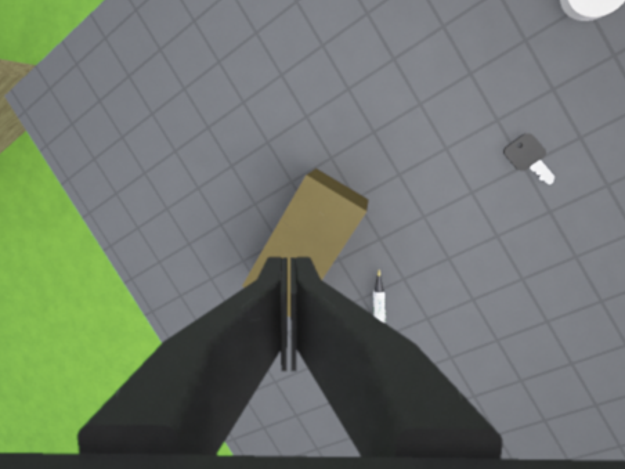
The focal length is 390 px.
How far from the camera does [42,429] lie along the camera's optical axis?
1842mm

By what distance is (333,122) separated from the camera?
305mm

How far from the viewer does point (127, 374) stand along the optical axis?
1.653 metres

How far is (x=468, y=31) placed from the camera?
0.273m

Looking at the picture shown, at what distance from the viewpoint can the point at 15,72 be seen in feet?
3.567

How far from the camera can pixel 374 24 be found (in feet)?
0.921

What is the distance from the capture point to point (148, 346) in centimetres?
159.3

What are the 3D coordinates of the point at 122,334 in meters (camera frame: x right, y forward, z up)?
(-0.799, 1.600, -0.412)

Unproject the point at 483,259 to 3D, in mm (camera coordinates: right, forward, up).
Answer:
(132, 317, -18)

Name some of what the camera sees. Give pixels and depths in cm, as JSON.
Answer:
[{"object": "block", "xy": [314, 226], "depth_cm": 28.5}, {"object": "key", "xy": [528, 157], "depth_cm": 28.8}]

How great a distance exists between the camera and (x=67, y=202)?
4.835 ft

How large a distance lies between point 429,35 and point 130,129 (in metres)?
0.262
